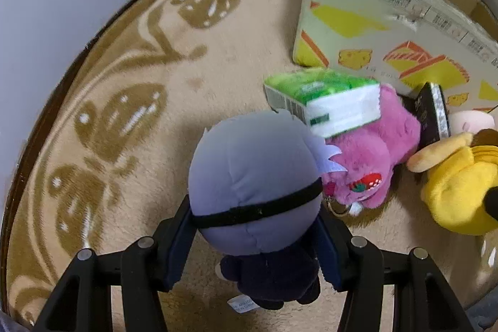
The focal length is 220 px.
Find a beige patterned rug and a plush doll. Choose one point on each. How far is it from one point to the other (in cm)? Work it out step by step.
Beige patterned rug: pixel (186, 61), depth ≈ 20.9 cm
Plush doll: pixel (255, 187), depth ≈ 8.2 cm
Difference across the image ≈ 12.1 cm
Depth difference = 20.9 − 8.2 = 12.7 cm
Distance = √(difference across the image² + depth difference²) = √(12.1² + 12.7²) = 17.5 cm
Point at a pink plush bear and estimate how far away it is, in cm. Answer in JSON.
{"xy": [373, 148], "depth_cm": 12.1}
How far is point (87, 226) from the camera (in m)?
0.150
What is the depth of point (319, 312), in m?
0.121
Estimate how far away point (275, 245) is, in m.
0.085
